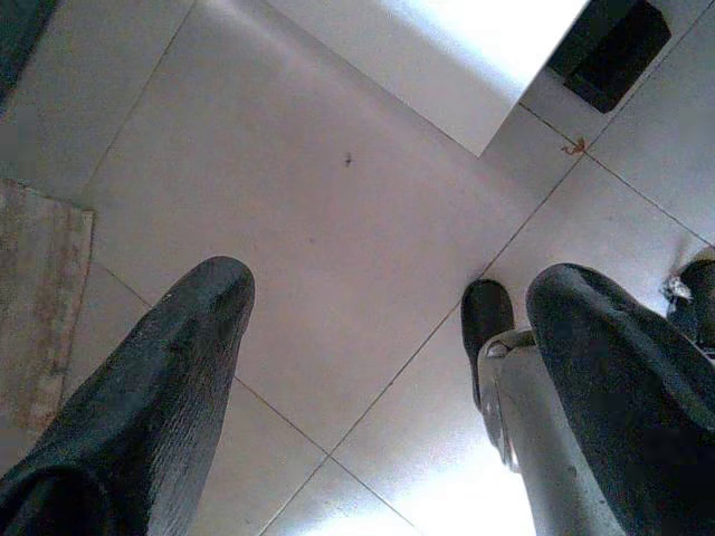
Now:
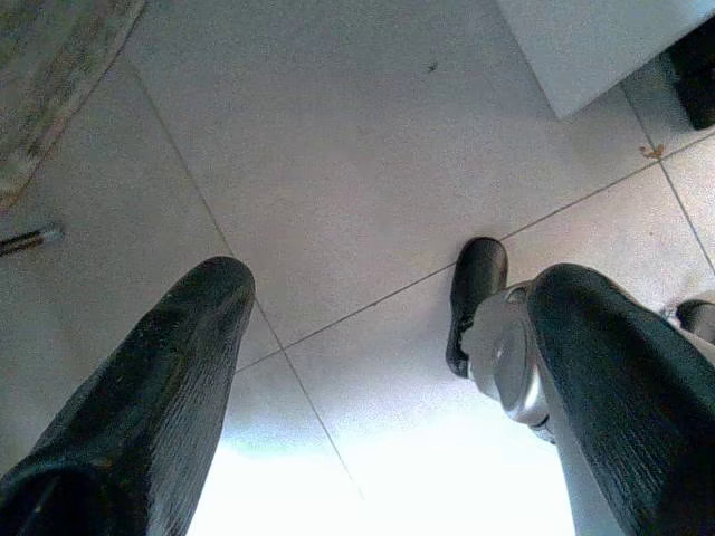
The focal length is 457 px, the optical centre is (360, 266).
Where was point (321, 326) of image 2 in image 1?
[353, 422]
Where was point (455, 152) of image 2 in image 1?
[401, 223]
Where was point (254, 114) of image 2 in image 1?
hidden
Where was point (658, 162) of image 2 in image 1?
[584, 154]
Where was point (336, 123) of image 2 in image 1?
[289, 242]
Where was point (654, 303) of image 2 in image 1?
[648, 279]
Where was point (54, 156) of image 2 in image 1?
[73, 365]
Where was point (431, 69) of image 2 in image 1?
[348, 162]
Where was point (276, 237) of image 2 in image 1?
[281, 359]
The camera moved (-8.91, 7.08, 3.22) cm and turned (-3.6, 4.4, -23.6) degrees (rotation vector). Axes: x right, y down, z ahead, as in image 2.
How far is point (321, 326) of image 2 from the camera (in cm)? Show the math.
Same point in image 1: (353, 422)
Lens distortion: small
With the camera's turn undone = (353, 422) rotated by (3.6, -4.4, 23.6) degrees = (264, 370)
Parallax in x = 264 - 321 = -57 px
Pixels from centre = 264 - 360 = -96 px
Depth = (focal length * move right - pixels from centre * move ahead) / parallax = (457 * (-8.91) - (-96) * 3.22) / (-57) = (-4071.87 - (-309.12)) / (-57) = -3762.75 / (-57) = 66.0 cm
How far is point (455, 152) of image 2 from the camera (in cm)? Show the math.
Same point in image 1: (401, 223)
Lens distortion: small
With the camera's turn undone = (401, 223) rotated by (3.6, -4.4, 23.6) degrees = (387, 208)
Parallax in x = 387 - 455 = -68 px
Pixels from centre = 387 - 360 = 27 px
Depth = (focal length * move right - pixels from centre * move ahead) / parallax = (457 * (-8.91) - 27 * 3.22) / (-68) = (-4071.87 - 86.94) / (-68) = -4158.81 / (-68) = 61.2 cm
